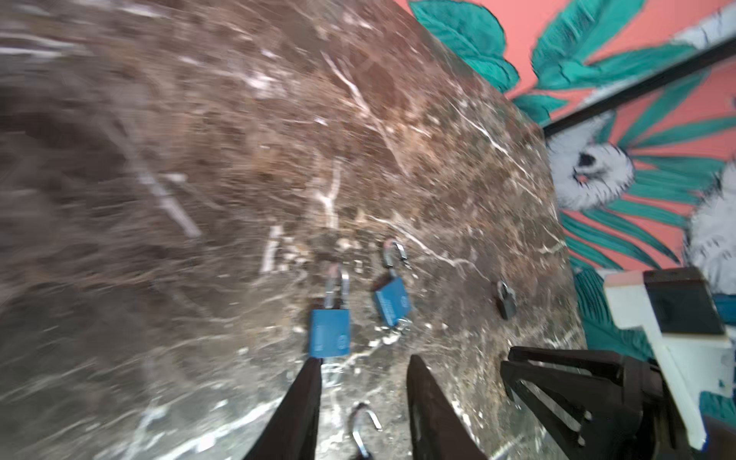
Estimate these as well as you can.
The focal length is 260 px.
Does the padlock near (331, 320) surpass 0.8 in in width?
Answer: Yes
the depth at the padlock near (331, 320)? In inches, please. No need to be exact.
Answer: Around 8 in
